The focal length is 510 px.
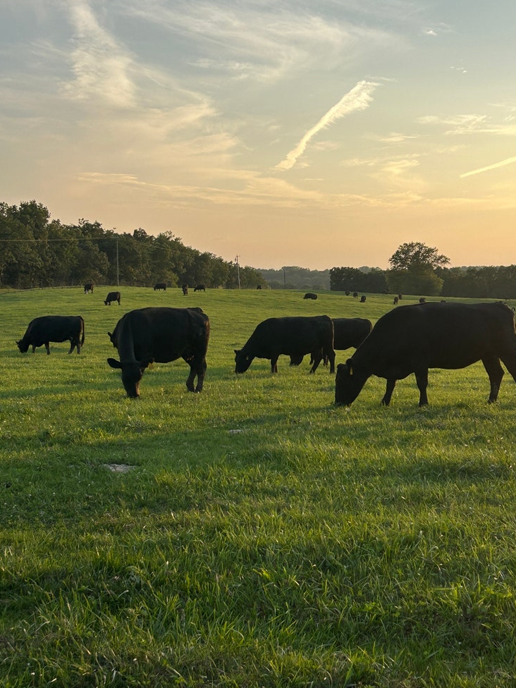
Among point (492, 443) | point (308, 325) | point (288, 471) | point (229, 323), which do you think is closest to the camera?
point (288, 471)

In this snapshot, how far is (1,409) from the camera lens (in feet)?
38.2

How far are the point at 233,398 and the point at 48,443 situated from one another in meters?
5.61

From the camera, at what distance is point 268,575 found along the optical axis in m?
4.01

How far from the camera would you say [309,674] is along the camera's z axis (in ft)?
9.77

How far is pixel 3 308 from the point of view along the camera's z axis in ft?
157

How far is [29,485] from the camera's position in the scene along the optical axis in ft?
21.3

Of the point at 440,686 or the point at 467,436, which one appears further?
the point at 467,436

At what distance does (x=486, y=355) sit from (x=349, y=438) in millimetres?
6090

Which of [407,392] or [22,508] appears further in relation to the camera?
[407,392]

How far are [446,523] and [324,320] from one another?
15292mm

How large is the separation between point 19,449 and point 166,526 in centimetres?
428

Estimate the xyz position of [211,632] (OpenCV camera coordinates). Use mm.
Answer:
(-295, 1850, 3336)

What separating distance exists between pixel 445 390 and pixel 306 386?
4207 millimetres

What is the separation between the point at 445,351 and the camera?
12.5 m

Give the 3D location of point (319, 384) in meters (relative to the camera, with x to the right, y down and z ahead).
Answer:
(2.01, 1.32, 16.76)

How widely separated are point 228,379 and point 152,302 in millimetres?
38739

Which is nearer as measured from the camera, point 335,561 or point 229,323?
point 335,561

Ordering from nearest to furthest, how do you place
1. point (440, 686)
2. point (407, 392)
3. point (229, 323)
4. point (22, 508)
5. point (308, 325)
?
point (440, 686) < point (22, 508) < point (407, 392) < point (308, 325) < point (229, 323)

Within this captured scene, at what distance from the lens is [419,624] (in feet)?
11.4

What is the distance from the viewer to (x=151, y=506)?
230 inches

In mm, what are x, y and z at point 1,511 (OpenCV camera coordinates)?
(-2807, 1835, 5699)

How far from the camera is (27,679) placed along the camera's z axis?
3010 mm
